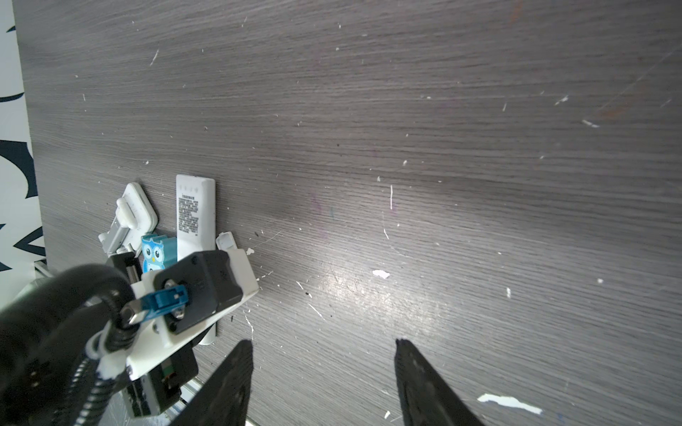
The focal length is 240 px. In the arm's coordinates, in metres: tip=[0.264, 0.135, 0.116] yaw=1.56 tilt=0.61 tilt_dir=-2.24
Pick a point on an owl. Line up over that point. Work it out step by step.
Owl: at (160, 247)
Spot straight below the gripper: (388, 270)
Gap right in the picture ≈ -0.268 m
Gap up in the picture ≈ -0.007 m (measured in the arm's xy plane; from this camera angle, the point appears above the landing spot)
Picture right, in the arm's axes = (cos(yaw), sin(yaw)) = (cos(1.56), sin(1.56)) = (0.011, 1.000)
Picture up, in the arm's axes = (-sin(yaw), cos(yaw)) = (-1.000, 0.011)
Move = gap right × picture right + gap up × picture up = -0.268 × (0.011, 1.000) + (-0.007) × (-1.000, 0.011) = (0.004, -0.268) m
Goal = tip + move = (0.264, 0.135) + (0.004, -0.268) = (0.268, -0.133) m
Length of the move = √(0.004² + (-0.268)²) = 0.268 m
Lined up already (within 0.02 m)? 0.268 ≥ 0.02, so no
